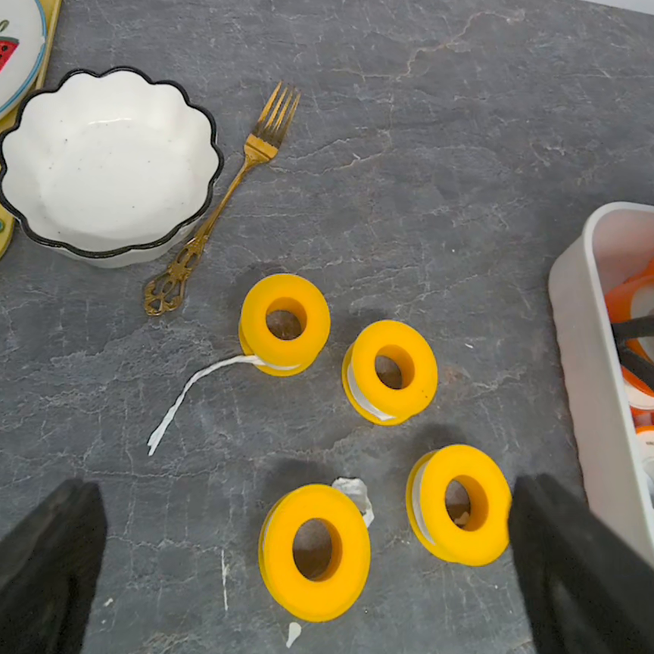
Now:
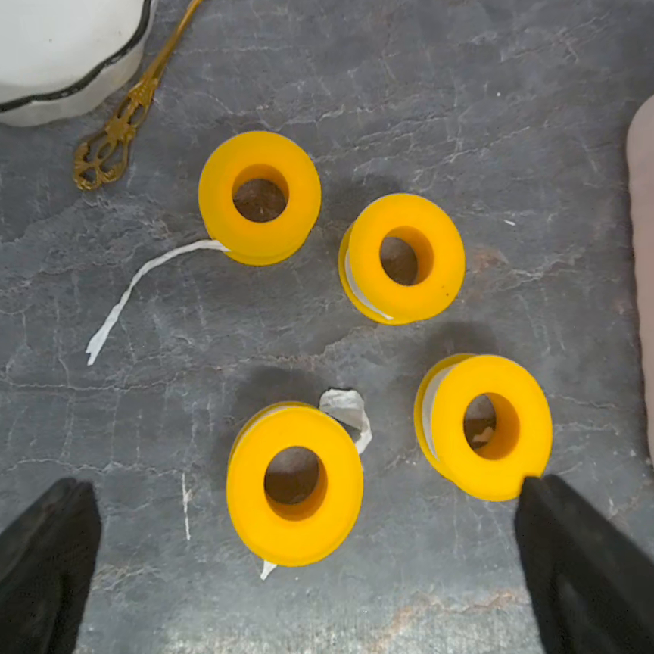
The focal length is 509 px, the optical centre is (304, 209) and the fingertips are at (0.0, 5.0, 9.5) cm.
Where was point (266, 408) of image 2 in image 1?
[290, 491]
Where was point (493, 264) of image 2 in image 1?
[458, 378]
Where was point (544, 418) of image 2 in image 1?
[506, 494]
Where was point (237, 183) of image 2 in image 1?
[268, 311]
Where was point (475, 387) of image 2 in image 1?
[453, 470]
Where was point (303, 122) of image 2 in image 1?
[313, 268]
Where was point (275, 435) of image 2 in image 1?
[299, 509]
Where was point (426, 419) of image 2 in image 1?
[416, 499]
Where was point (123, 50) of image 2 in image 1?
[194, 216]
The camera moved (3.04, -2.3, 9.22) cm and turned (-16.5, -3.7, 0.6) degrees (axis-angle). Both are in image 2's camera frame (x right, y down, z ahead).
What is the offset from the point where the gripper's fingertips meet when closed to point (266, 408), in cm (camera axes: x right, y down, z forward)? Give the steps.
In image 1: (290, 491)
Lens distortion: small, but non-square pixels can throw off triangulation
Depth by eye ≈ 23.7 cm
Right of the camera ≈ -1.8 cm
Down from the camera ≈ 8.7 cm
From the fingertips = (right, down, depth) - fingertips = (-1.8, 8.7, 23.7) - (0.0, 5.0, 9.5) = (-1.8, 3.7, 14.2) cm
Would closing now pinch that exact spot? no
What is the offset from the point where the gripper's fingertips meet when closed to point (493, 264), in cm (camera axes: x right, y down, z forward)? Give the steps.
In image 1: (458, 378)
Lens distortion: small, but non-square pixels can throw off triangulation
Depth by eye ≈ 27.4 cm
Right of the camera ≈ 10.2 cm
Down from the camera ≈ 2.8 cm
From the fingertips = (right, down, depth) - fingertips = (10.2, 2.8, 27.4) - (0.0, 5.0, 9.5) = (10.2, -2.2, 17.9) cm
Would closing now pinch that exact spot? no
